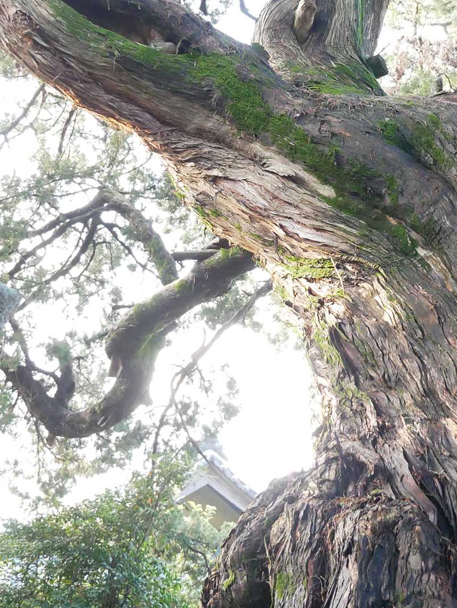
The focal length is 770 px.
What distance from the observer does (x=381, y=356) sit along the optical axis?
10.1ft

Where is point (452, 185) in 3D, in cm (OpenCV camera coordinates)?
(101, -53, 339)

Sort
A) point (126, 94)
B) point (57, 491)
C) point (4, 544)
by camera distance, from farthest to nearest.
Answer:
point (57, 491), point (4, 544), point (126, 94)

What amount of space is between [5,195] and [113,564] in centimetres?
391

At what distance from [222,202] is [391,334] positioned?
1197 mm

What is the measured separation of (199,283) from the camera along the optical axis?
688 cm

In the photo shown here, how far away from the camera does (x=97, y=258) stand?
9.60 metres

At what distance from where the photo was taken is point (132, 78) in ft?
12.4

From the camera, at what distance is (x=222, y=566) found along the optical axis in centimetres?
283

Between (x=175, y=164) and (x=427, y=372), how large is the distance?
5.73 feet

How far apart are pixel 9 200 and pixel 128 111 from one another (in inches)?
181

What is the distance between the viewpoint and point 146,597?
6.32 m

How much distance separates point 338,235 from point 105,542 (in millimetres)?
3939

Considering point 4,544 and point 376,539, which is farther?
point 4,544

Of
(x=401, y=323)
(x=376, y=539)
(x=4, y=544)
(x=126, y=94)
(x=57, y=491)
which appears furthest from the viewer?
(x=57, y=491)

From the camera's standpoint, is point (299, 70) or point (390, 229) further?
point (299, 70)

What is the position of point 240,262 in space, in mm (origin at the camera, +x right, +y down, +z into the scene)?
(106, -364, 6720)

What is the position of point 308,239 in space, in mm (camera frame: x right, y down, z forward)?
(361, -292, 3462)

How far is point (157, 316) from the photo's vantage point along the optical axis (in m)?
7.10

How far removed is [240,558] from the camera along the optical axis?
9.13ft

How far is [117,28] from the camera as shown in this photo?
4.28m

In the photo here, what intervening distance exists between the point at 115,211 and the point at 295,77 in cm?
439

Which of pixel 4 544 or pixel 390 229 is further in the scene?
pixel 4 544
